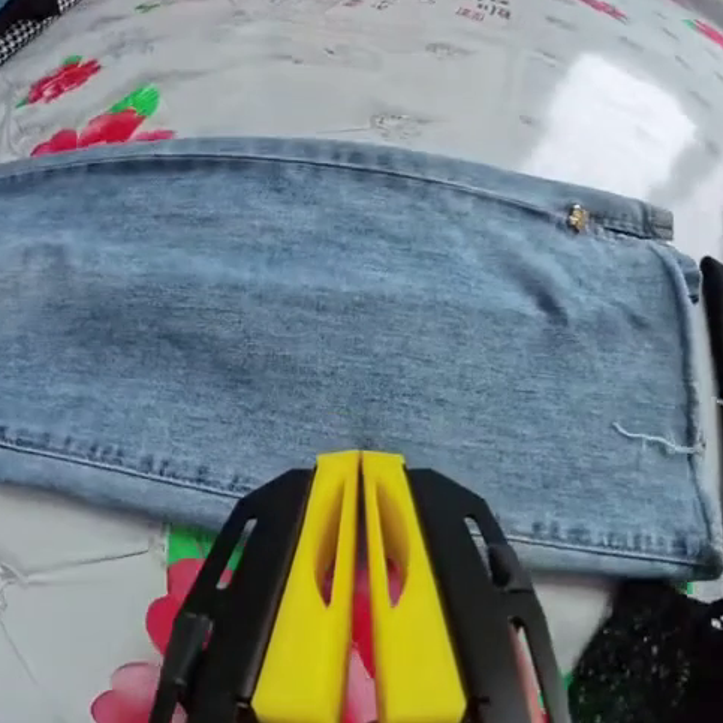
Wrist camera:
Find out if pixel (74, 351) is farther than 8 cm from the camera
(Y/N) Y
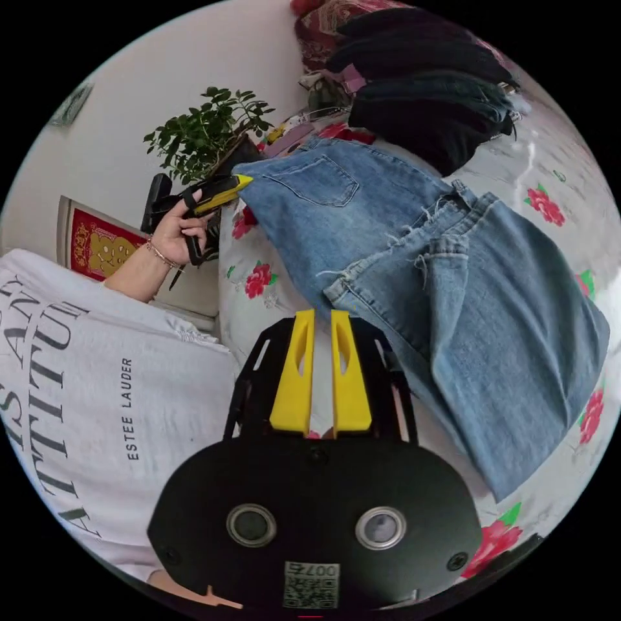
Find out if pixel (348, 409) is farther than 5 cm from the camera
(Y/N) Y
